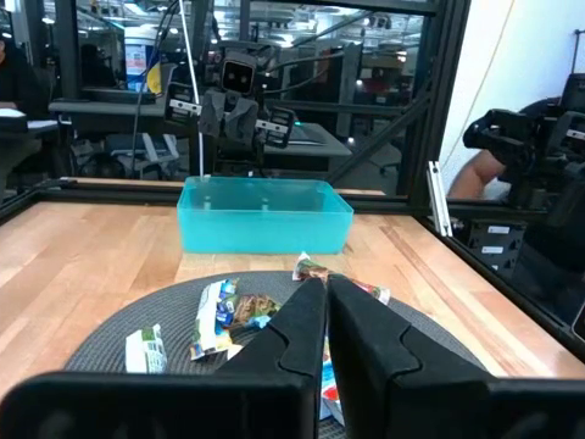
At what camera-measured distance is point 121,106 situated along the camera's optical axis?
102.4 centimetres

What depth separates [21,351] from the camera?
33.8 cm

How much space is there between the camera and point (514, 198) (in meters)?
0.83

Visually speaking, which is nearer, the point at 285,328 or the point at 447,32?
the point at 285,328

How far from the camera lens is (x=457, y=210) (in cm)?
81.6

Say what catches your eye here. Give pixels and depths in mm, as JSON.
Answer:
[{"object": "bars", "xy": [229, 309], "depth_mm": 369}]

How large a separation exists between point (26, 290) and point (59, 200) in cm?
34.4

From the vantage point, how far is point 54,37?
1031mm

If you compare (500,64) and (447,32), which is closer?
(447,32)

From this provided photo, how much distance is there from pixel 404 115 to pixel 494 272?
1.071ft

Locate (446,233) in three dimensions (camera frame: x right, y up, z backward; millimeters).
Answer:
(270, -25, -702)

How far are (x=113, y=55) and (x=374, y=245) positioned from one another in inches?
40.34

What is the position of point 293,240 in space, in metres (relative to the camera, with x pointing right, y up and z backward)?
(0.000, -0.031, -0.577)

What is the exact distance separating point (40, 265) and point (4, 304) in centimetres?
9.3

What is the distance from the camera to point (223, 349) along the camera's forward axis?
0.34 m

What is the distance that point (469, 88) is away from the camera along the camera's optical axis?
2812 mm

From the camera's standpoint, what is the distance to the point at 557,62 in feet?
8.65

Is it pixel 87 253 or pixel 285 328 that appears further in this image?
pixel 87 253
